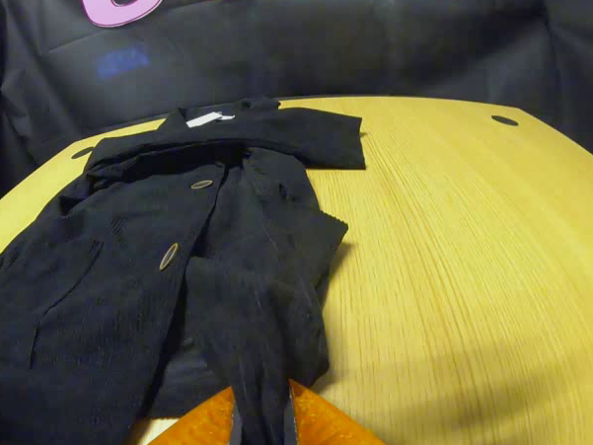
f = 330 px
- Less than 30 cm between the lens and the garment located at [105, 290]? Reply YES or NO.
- YES.
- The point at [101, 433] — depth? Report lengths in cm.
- Around 10.6 cm.
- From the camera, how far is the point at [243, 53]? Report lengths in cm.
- Around 72.3 cm.
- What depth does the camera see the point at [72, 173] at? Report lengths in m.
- Around 0.447 m.
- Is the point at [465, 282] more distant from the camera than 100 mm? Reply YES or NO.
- YES.
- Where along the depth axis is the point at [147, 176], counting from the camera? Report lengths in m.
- Around 0.336 m.
